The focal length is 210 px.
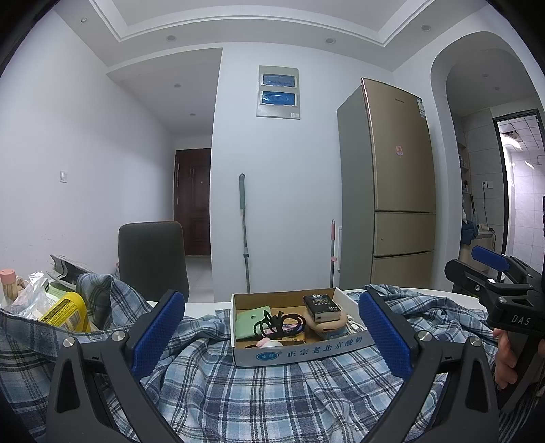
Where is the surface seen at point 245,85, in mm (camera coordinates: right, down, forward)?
(-208, -1136, 1346)

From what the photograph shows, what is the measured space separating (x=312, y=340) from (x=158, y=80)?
2694mm

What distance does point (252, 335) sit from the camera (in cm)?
32.3

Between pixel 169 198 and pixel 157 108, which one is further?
pixel 169 198

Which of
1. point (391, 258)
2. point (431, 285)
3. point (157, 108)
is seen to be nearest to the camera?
point (391, 258)

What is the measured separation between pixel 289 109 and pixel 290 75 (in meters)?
0.351

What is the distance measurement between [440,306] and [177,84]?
9.382 feet

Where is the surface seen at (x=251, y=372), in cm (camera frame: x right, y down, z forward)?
(-2.9, 20.4, 24.9)

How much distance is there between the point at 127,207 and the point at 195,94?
5.575 ft

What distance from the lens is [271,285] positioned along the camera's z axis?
4.943 feet

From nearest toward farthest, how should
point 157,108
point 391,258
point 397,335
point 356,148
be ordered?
1. point 397,335
2. point 391,258
3. point 356,148
4. point 157,108

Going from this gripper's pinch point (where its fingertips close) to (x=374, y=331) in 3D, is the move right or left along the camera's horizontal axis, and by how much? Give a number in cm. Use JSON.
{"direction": "right", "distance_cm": 4.9}

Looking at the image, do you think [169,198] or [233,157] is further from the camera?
[169,198]

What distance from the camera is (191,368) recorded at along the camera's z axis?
0.217 metres

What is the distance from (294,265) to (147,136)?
2.827 meters

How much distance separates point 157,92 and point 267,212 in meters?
2.224

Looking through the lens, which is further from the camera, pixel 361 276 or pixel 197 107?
pixel 197 107

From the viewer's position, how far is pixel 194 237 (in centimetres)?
396.8

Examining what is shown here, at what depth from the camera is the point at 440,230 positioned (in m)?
1.240

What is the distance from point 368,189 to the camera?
3.595ft

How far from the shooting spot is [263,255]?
1483 millimetres

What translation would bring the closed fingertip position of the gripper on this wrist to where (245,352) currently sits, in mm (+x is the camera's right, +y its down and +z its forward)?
(-37, 134, 121)

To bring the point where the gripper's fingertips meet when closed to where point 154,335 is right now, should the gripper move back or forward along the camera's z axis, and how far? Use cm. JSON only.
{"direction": "back", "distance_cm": 5.9}

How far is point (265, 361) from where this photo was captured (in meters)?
0.258

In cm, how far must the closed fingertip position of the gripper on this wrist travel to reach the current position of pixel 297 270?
142.9

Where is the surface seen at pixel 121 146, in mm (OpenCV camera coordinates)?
(-1793, -999, 1862)

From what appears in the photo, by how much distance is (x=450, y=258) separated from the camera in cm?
119.0
